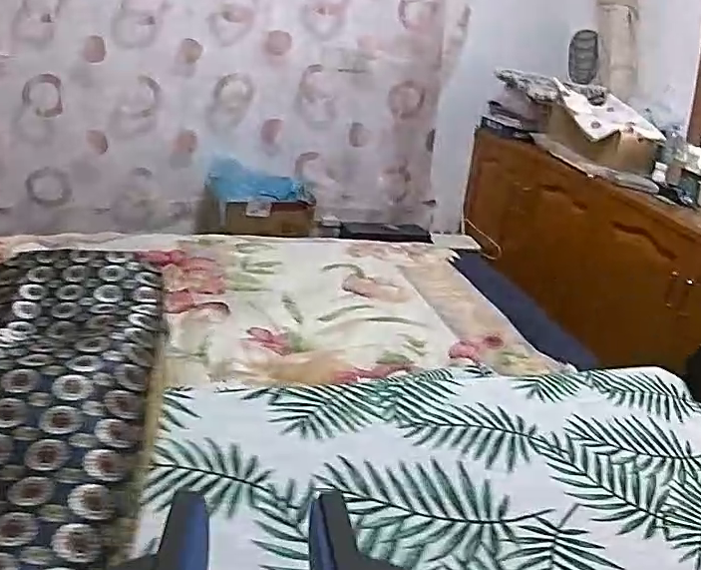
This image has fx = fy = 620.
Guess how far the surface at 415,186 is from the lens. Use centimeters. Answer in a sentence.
In this image, the depth of the surface at 415,186 is roughly 235.9 cm.

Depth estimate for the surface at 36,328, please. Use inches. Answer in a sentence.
The distance between the lens and the surface at 36,328 is 12.0 in.

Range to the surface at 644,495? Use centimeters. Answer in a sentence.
The surface at 644,495 has a depth from the camera of 38.2 cm.

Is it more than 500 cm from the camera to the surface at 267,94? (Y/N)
N

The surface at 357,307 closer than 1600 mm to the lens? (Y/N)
Y

